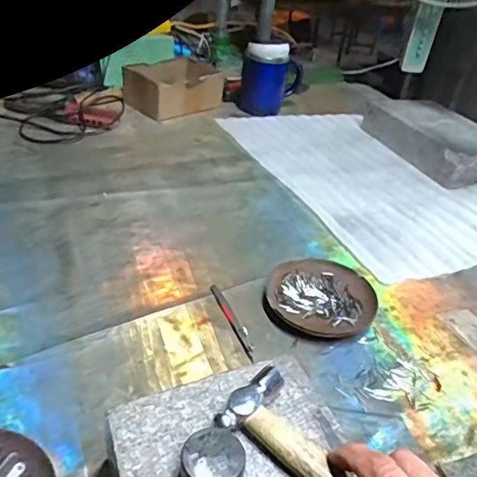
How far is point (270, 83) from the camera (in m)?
0.936
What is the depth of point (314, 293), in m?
0.513
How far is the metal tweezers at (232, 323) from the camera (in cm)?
49.0
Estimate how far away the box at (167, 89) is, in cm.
95.3
